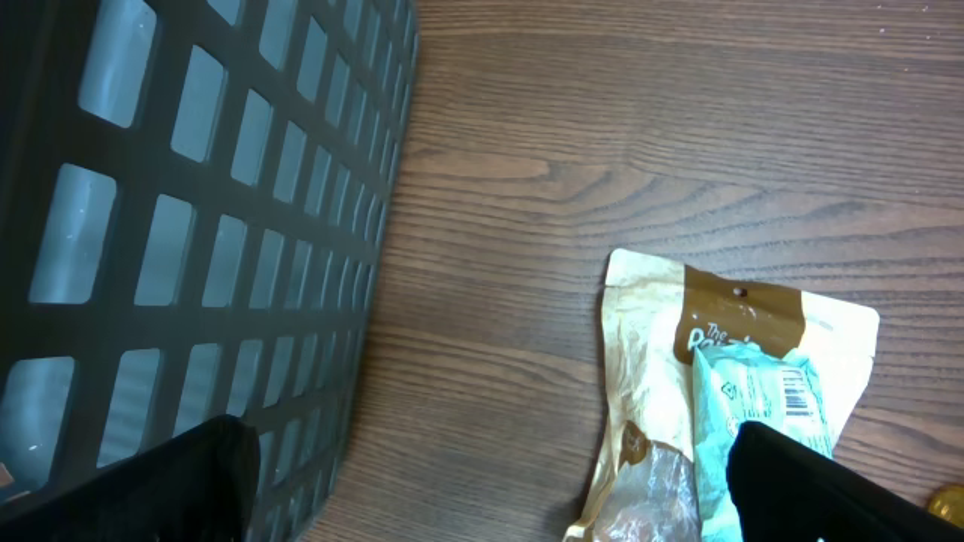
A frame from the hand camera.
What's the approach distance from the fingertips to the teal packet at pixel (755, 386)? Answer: 125 mm
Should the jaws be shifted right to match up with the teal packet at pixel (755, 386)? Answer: yep
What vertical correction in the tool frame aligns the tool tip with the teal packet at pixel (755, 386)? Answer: 88 mm down
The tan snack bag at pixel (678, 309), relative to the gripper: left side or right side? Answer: right
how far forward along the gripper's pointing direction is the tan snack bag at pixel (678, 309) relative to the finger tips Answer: 165 mm
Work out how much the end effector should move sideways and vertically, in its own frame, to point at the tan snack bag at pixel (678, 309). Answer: 109 mm to the right, 66 mm down
